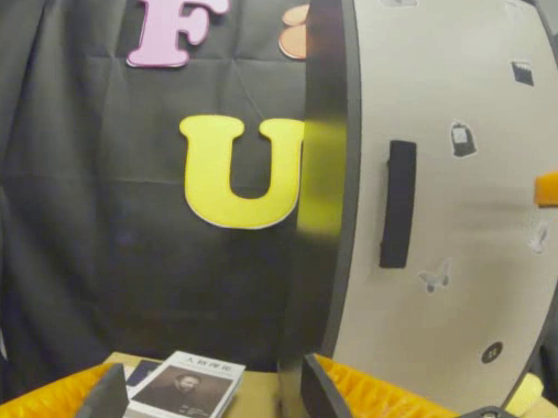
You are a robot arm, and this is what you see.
### How much farther from the viewer is the point at x=242, y=344 than the point at x=505, y=215? Give it in inches. Roughly is fine.
20 inches

### How far is the point at x=505, y=215 from the point at x=164, y=391? Give it in inches. Roughly is fine.
28 inches

### Tell me the distance from the viewpoint to the point at x=17, y=349. Give it in inches. Roughly is fine.
32 inches

### So how far away from us is the point at x=390, y=397 in this picture? Give it in inches. Roughly is fine.
4 inches

### Kindly provide the distance between the point at x=390, y=397 and the point at x=152, y=332. Give it in inches. Roughly is fine.
37 inches

### Could you tell me how far apart the point at x=270, y=59 and the point at x=17, y=349 really are? Give it in inches. Roughly is fine.
51 inches

